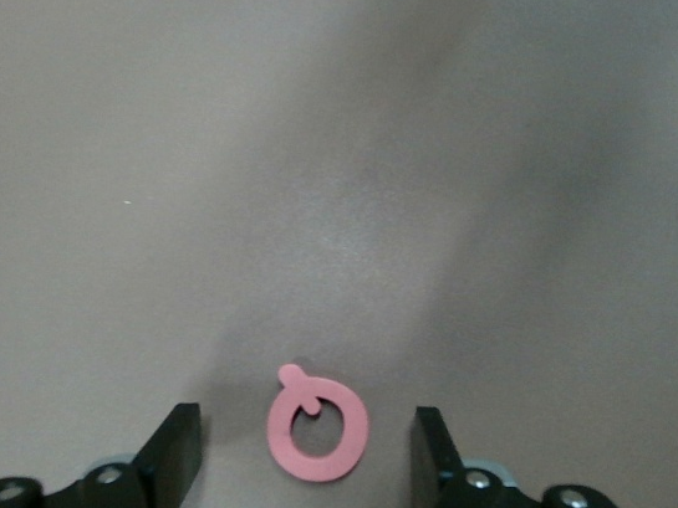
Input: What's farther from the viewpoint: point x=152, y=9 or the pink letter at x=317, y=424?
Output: point x=152, y=9
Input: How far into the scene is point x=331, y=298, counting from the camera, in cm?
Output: 17.3 centimetres
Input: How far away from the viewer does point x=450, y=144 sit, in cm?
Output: 18.9 centimetres
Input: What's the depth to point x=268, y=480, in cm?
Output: 15.7 centimetres
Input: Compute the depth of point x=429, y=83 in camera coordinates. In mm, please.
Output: 196 millimetres
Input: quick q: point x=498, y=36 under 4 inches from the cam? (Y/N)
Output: N
